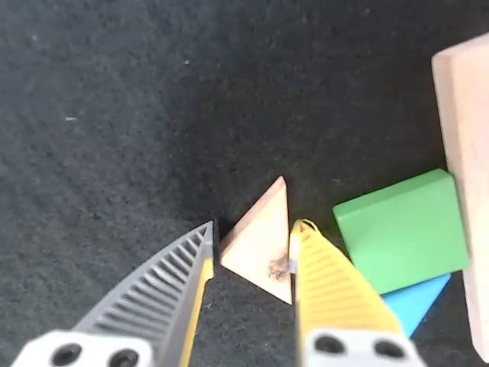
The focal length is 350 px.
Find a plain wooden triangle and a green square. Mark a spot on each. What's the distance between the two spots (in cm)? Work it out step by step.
Plain wooden triangle: at (260, 248), depth ≈ 11.2 cm
Green square: at (402, 234), depth ≈ 10.7 cm
Difference in the image plane ≈ 4.3 cm
Depth difference = 11.2 - 10.7 = 0.5 cm
Distance = √(difference in the image plane² + depth difference²) = √(4.3² + 0.5²) = 4.3 cm
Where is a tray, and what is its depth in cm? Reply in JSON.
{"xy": [466, 154], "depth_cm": 9.8}
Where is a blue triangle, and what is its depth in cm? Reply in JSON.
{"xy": [416, 301], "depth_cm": 11.7}
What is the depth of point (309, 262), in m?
0.103
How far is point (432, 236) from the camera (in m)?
0.107
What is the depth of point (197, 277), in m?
0.100
